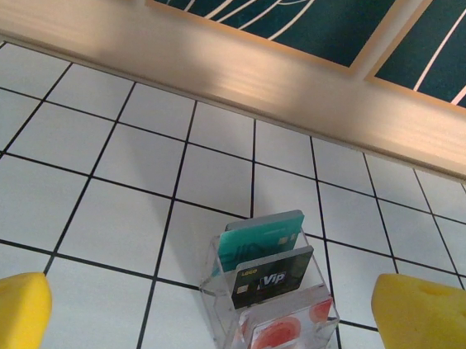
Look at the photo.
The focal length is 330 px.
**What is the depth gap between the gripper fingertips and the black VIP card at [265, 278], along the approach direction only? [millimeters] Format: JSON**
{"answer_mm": 157}

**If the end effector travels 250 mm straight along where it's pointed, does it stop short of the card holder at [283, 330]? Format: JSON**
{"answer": false}

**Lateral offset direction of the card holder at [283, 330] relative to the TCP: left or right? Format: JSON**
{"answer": "right"}

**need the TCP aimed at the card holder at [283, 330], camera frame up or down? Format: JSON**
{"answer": "down"}

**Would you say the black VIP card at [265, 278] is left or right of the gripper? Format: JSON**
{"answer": "right"}

